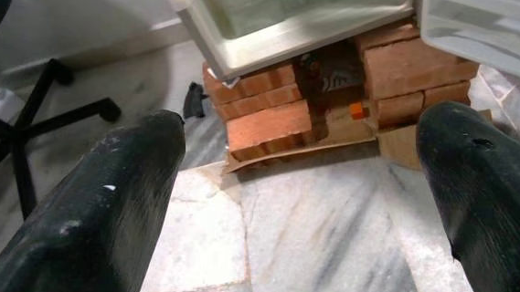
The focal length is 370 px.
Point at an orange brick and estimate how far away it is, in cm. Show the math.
Pixel: (454, 92)
Edge pixels: (425, 96), (467, 92)
Apparent size = √((467 - 425)² + (96 - 92)²) = 42 px
Real size ≈ 9.3 cm
Distance from the camera = focal length × real size / apparent size = 370 × 9.3 / 42 = 81.9 cm
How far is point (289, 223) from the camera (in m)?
0.83
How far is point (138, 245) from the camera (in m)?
0.07
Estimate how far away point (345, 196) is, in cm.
82.8
